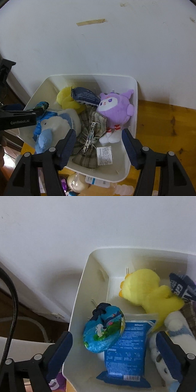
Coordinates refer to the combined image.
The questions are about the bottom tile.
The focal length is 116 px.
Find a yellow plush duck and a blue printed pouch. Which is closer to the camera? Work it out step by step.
Yellow plush duck: pixel (146, 291), depth ≈ 17.6 cm
Blue printed pouch: pixel (103, 331), depth ≈ 13.5 cm
Depths: 13.5 < 17.6
Closer to the camera: blue printed pouch
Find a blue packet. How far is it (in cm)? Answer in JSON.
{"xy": [125, 350], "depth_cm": 14.8}
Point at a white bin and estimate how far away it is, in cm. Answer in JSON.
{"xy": [77, 318], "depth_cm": 14.7}
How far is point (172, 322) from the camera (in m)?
0.142
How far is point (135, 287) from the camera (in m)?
0.186
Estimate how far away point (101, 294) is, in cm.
20.6
